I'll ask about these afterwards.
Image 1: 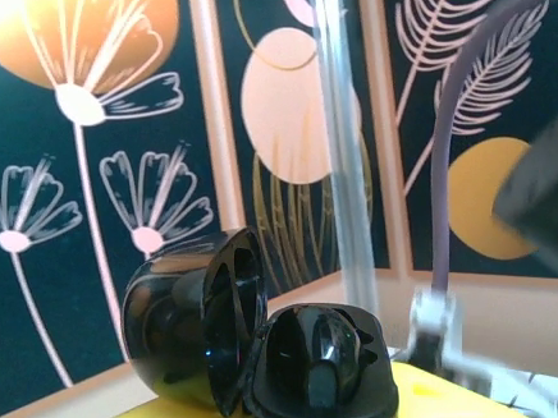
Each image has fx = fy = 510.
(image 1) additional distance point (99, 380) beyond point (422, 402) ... 50.1 cm
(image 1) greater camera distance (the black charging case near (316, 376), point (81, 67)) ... point (81, 67)
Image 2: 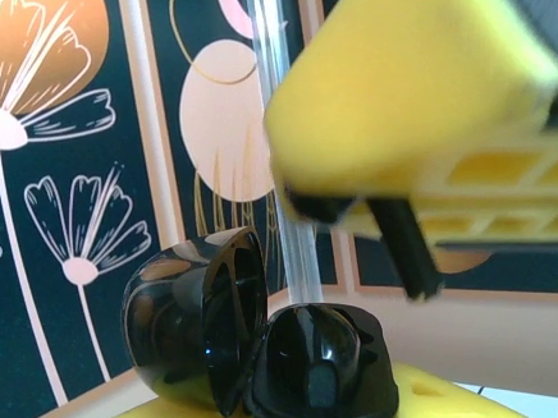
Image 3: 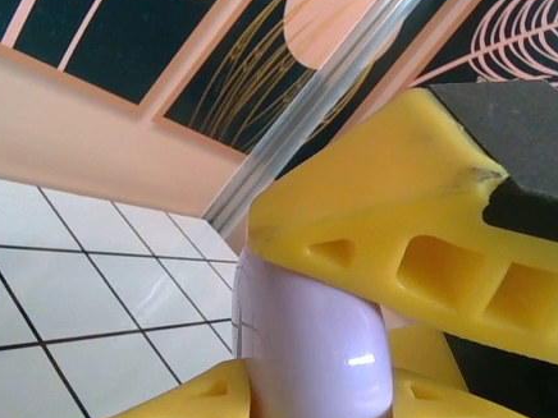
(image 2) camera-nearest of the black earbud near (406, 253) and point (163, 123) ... the black earbud near (406, 253)
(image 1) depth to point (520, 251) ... 71.2 cm
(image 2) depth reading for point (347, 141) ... 6.6 cm
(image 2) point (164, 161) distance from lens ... 67.9 cm
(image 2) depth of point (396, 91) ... 6.1 cm
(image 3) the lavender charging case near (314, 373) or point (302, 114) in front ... the lavender charging case near (314, 373)
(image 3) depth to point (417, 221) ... 6.6 cm
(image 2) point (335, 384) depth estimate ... 7.2 cm
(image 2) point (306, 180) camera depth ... 7.1 cm
